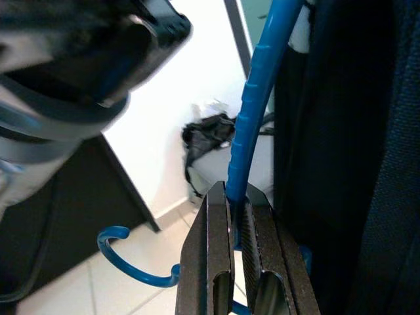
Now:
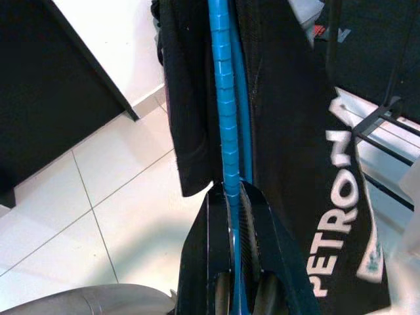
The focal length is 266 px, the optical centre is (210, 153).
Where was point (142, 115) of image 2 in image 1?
[164, 227]
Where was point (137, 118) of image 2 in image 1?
[159, 230]
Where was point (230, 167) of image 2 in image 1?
moved
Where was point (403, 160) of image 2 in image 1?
out of view
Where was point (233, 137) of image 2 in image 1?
moved
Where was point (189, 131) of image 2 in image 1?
moved
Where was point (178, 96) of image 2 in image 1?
moved
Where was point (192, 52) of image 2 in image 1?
moved
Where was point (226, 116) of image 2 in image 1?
moved
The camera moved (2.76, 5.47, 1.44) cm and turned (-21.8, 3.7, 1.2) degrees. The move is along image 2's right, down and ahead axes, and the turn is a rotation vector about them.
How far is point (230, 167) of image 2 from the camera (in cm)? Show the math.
Match in image 1: it moved, so can't triangulate
Depth by eye ≈ 9.5 cm
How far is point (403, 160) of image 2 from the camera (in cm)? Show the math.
Match in image 1: out of view, so can't triangulate
Depth by eye ≈ 83.6 cm
